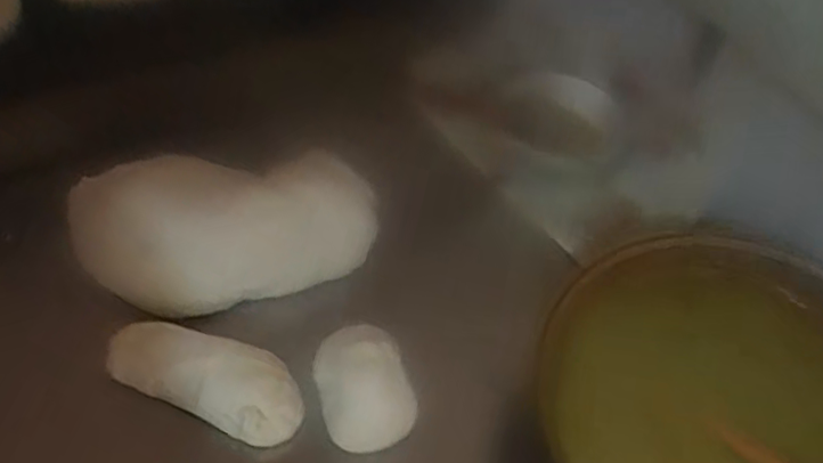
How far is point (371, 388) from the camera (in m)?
0.428
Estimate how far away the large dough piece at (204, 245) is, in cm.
51.5
